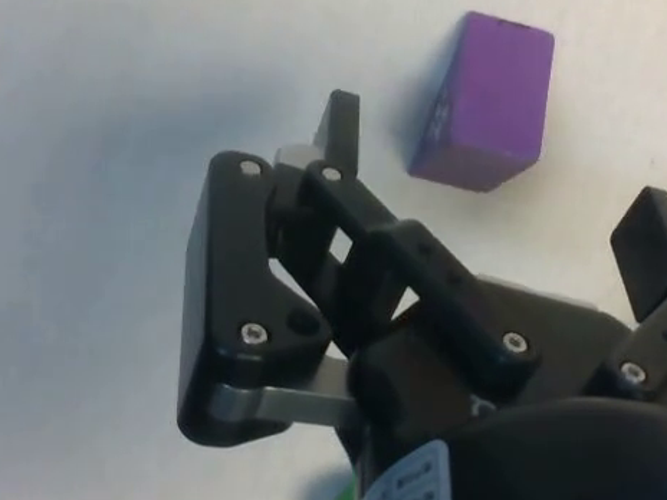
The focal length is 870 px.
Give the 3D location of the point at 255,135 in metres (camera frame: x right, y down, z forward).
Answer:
(-0.026, -0.037, 0.290)

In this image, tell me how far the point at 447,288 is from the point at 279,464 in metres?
0.252

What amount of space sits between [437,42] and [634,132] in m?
0.075

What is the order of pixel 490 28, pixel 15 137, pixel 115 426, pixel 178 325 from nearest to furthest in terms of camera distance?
pixel 490 28 → pixel 15 137 → pixel 178 325 → pixel 115 426

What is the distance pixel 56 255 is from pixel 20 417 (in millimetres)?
86

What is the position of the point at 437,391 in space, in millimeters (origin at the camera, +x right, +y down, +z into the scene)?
(17, 23, 138)

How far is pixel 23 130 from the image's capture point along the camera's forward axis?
288 millimetres

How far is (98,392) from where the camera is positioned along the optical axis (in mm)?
355

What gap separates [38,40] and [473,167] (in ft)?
0.450

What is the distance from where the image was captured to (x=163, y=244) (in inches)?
12.35

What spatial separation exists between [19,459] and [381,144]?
212mm

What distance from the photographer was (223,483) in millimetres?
389

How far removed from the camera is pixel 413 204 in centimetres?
30.5

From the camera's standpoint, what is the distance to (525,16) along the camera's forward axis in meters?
0.268

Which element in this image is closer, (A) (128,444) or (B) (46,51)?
(B) (46,51)

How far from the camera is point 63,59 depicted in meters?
0.275

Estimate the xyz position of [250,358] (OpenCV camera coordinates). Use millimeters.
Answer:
(-13, 17, 139)

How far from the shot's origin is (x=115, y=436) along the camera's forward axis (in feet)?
1.213

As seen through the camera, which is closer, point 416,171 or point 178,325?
point 416,171

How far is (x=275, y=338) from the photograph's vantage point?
14.3cm

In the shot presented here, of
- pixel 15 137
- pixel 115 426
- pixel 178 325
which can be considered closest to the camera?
pixel 15 137

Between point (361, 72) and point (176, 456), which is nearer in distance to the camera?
point (361, 72)

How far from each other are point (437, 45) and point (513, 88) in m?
0.029
